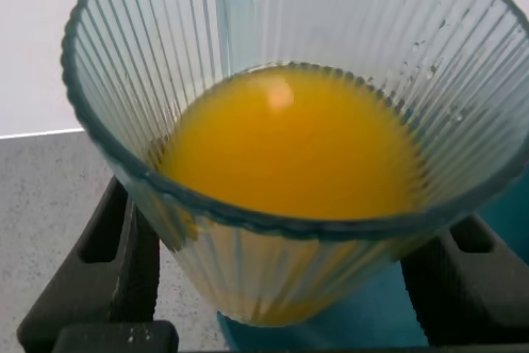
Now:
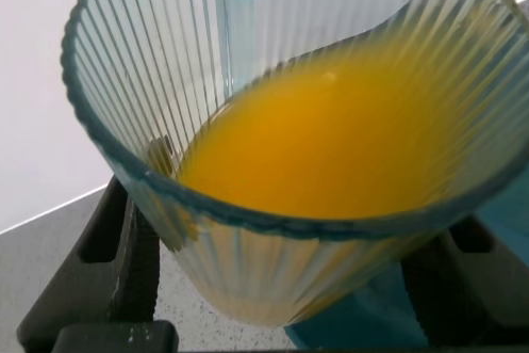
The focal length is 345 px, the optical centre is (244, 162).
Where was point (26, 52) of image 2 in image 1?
out of view
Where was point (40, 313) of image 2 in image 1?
on the gripper
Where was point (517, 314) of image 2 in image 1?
on the gripper
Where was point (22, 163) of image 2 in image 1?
out of view
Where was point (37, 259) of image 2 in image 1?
out of view
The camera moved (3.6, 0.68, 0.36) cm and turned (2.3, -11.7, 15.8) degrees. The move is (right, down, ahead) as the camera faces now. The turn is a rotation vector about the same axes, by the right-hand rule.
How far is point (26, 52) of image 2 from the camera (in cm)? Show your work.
Match in image 1: out of view, so can't triangulate
Depth ≈ 35.1 cm
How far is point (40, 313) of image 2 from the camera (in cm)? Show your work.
Match in image 1: it moves with the camera, so can't triangulate
Depth ≈ 6.4 cm
